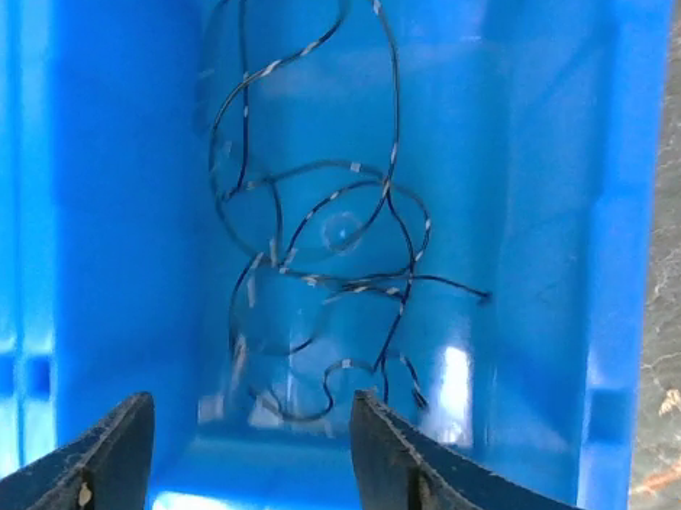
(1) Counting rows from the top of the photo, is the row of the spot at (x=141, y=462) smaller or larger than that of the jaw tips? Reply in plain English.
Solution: The row number is larger for the spot at (x=141, y=462).
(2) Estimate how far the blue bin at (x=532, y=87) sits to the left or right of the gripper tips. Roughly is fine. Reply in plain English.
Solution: Measured left/right from the fingertips, the blue bin at (x=532, y=87) sits 9 centimetres to the right.
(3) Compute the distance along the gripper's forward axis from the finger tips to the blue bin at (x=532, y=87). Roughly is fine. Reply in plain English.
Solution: The gripper's remaining advance to be level with the blue bin at (x=532, y=87) is 9 centimetres.
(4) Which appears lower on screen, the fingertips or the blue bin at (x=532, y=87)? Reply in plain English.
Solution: The fingertips are lower in the image.
